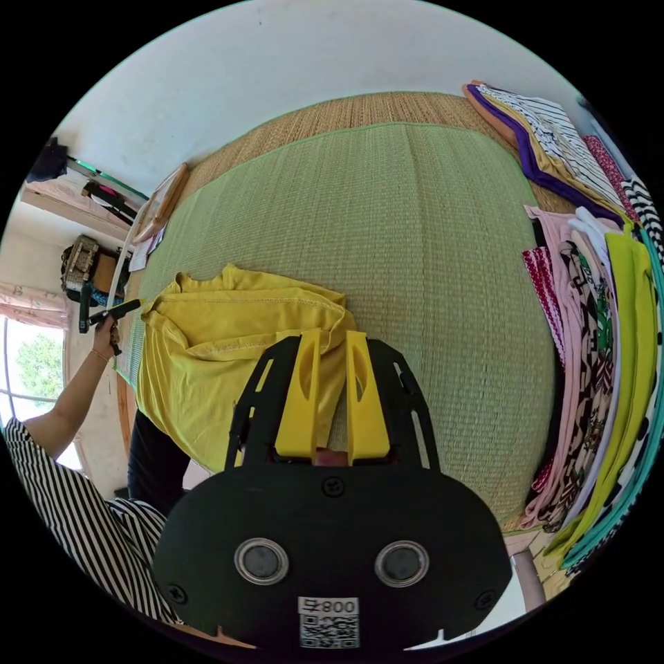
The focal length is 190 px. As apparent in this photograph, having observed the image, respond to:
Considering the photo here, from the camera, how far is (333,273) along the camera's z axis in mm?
274

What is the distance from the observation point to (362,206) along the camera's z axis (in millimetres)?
271

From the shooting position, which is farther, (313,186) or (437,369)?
(313,186)

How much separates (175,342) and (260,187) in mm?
433

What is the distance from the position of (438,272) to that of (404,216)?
4.00 inches

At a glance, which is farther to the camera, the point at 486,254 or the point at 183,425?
the point at 183,425

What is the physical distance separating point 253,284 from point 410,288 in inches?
10.09

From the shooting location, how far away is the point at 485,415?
7.26 inches

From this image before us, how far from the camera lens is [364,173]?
278mm

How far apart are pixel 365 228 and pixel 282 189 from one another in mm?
235

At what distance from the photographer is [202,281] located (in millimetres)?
390

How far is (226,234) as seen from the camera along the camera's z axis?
38.1 cm

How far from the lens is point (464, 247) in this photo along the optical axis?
21.3 cm

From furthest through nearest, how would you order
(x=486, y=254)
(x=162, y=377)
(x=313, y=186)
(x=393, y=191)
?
(x=162, y=377) → (x=313, y=186) → (x=393, y=191) → (x=486, y=254)

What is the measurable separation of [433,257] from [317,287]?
0.167 meters

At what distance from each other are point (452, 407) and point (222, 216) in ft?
2.047

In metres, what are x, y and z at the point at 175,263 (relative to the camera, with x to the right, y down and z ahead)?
(-0.501, -0.227, 0.462)

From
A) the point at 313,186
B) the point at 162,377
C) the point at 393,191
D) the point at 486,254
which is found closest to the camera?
the point at 486,254

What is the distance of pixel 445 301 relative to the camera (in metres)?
0.218

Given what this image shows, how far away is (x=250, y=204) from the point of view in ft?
1.207

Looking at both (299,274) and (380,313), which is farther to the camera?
(299,274)

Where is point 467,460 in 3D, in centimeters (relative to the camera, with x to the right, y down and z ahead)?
(16.8, 15.8, 18.2)

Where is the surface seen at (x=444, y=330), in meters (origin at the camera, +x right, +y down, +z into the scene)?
(0.133, -0.006, 0.215)
